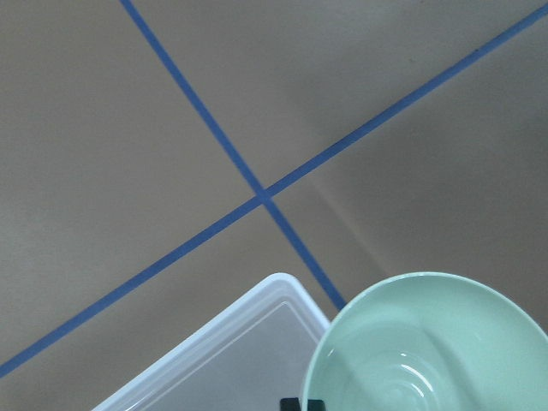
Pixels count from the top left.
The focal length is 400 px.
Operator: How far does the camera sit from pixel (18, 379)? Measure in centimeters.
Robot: About 35.7 cm
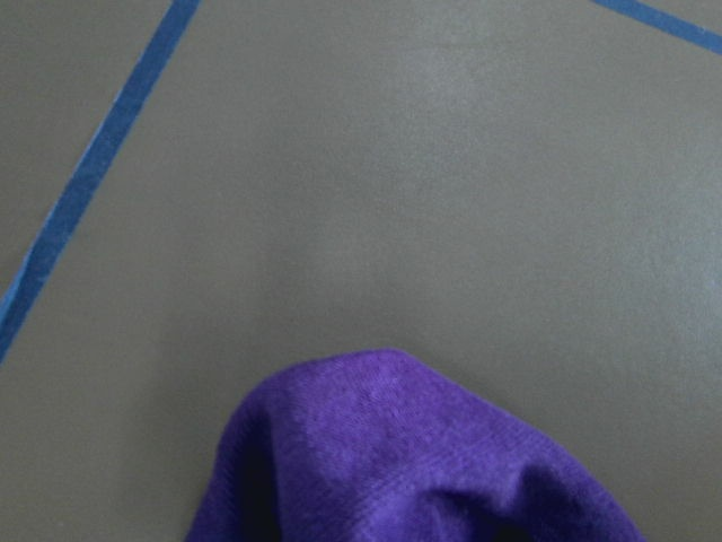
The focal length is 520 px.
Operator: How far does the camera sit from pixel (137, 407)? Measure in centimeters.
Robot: About 17.2 cm
